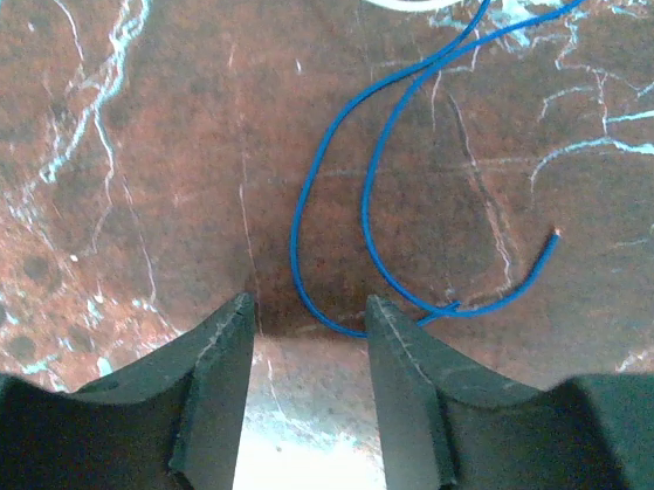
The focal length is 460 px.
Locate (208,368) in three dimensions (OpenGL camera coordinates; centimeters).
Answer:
(-2.3, -2.4, -8.8)

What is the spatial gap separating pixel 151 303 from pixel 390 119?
0.098m

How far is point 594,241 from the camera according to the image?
0.151 meters

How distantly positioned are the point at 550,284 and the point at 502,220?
0.089ft

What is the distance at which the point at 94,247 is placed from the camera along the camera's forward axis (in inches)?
5.85

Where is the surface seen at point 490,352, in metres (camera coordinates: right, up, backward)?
(0.055, -0.036, -0.155)

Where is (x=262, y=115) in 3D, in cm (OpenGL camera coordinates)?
(-2.0, 4.1, -14.5)

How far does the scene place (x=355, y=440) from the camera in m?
0.158

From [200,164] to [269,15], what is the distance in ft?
0.166

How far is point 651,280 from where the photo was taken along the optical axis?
0.503ft

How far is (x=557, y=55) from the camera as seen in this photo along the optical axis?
0.144m

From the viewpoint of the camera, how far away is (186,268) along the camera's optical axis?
150 millimetres

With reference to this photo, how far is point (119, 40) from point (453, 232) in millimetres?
122

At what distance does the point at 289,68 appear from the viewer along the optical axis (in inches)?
5.64

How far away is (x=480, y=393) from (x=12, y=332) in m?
0.154

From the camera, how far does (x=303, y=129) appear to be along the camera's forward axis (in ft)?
0.477

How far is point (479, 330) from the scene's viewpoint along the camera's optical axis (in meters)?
0.154
